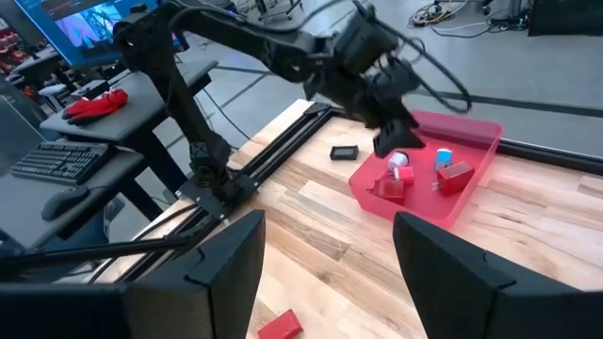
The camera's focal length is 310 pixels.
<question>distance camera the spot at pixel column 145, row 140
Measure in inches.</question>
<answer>38.1</answer>
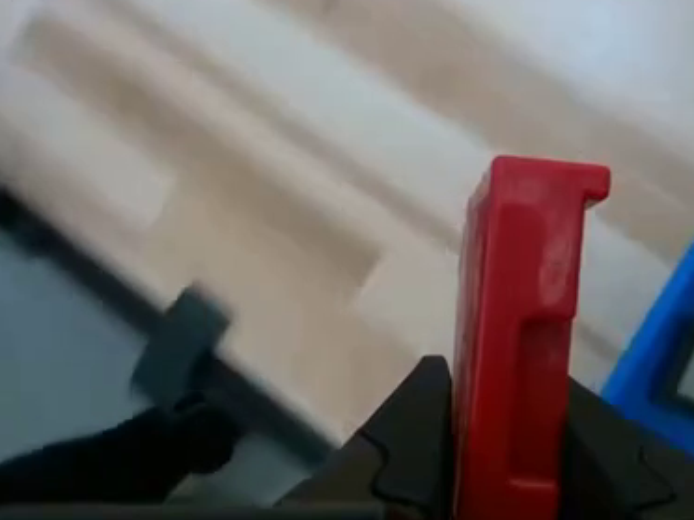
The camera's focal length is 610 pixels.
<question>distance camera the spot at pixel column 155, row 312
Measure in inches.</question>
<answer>11.8</answer>
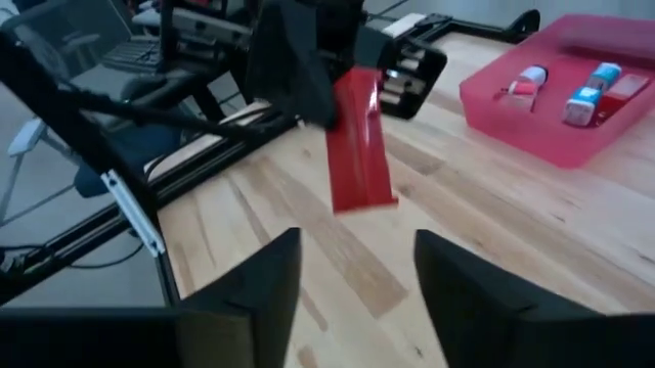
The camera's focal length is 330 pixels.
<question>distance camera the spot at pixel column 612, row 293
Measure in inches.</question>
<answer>11.9</answer>
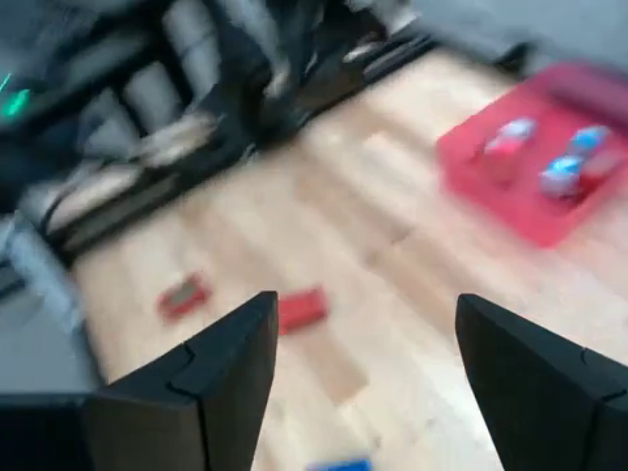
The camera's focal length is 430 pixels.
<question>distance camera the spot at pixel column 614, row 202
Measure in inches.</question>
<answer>20.1</answer>
